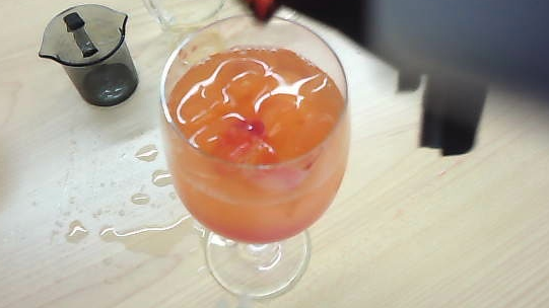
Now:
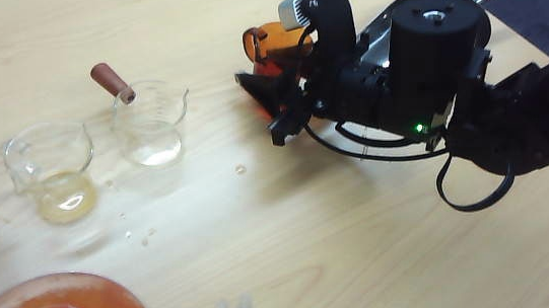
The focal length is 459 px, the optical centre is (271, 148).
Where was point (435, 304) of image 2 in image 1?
out of view
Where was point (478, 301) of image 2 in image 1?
out of view
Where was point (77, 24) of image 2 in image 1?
out of view
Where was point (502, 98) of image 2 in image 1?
moved
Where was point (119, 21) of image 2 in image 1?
out of view
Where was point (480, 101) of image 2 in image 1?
moved
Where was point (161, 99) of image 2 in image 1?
out of view
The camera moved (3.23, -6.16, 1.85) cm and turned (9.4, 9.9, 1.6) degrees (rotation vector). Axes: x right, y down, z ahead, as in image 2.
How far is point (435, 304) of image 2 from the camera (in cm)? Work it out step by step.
Same point in image 1: out of view, so can't triangulate
Estimated depth ≈ 38.1 cm
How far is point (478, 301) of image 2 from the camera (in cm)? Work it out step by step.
Same point in image 1: out of view, so can't triangulate
Estimated depth ≈ 38.9 cm
